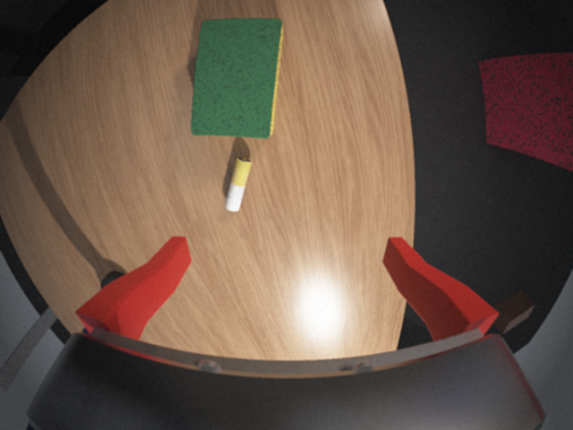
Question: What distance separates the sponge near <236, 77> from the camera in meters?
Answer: 0.145 metres

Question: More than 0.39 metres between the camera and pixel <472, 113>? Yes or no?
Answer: Yes

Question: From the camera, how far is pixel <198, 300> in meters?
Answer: 0.284 metres

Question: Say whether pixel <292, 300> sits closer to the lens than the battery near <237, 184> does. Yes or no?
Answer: No

